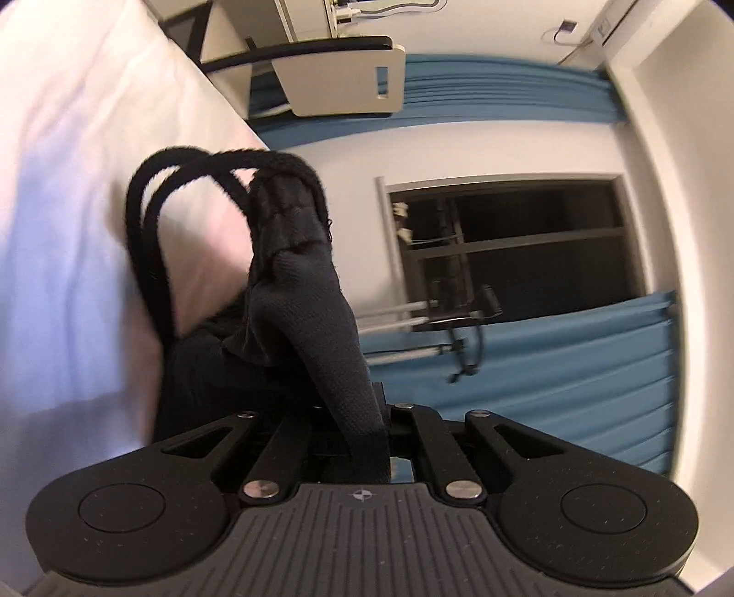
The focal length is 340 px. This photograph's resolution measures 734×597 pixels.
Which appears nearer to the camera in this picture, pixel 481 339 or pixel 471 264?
pixel 481 339

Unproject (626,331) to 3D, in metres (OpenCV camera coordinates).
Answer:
(1.354, 0.121, 1.388)

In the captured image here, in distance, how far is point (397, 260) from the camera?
1.53 m

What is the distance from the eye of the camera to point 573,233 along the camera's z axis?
1.58 m

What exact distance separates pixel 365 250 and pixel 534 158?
1.01m

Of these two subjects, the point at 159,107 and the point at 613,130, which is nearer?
the point at 159,107

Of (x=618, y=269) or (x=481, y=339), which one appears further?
(x=618, y=269)

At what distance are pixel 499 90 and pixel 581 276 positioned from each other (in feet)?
3.49

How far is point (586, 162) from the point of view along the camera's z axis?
1485 mm

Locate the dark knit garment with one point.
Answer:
(303, 294)

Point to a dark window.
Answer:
[528,248]

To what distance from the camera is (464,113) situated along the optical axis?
4.714ft

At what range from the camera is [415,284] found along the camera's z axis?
162.0 centimetres

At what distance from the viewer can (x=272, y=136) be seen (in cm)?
146.8

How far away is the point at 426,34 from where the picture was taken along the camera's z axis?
1236 mm

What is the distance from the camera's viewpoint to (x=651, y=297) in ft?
4.48

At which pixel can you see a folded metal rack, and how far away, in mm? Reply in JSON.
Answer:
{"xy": [413, 322], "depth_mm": 1139}

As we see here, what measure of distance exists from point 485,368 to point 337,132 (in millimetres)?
1299

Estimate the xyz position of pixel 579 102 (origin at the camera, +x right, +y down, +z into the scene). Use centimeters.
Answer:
(121.1, -115.1, 138.7)

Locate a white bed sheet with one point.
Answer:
[69,230]

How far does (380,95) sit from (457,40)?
2.981ft
